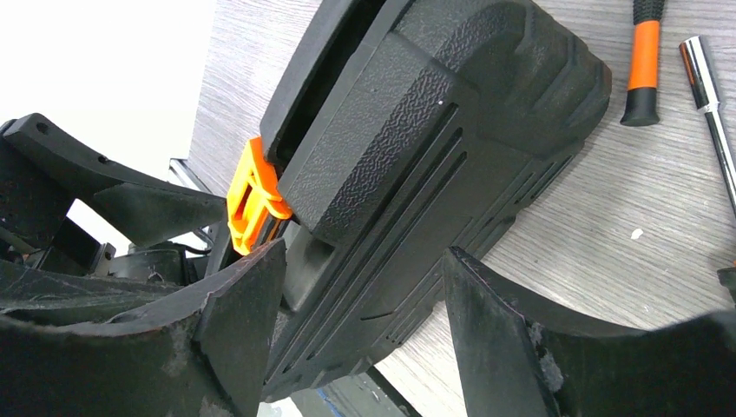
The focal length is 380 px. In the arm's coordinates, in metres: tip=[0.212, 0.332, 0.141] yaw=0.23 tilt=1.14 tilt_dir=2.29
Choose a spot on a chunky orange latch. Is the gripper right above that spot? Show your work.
Chunky orange latch: pixel (256, 201)
Going straight down, the gripper lands at: (362, 252)
Gap right in the image: about -0.039 m
Gap up in the image: about 0.021 m
Image right, in the arm's axes = (cos(yaw), sin(yaw)) = (cos(0.23), sin(0.23)) = (0.974, 0.228)
Image up, in the arm's axes = (-sin(yaw), cos(yaw)) = (-0.228, 0.974)
Move = gap right * image right + gap up * image up = -0.039 * (0.974, 0.228) + 0.021 * (-0.228, 0.974) = (-0.043, 0.012) m
Goal = tip + move = (0.212, 0.332) + (-0.043, 0.012) = (0.169, 0.344) m
Length of the move = sqrt((-0.043)^2 + 0.012^2) = 0.045 m
Lined up (within 0.02 m)? 0.045 >= 0.02, so no
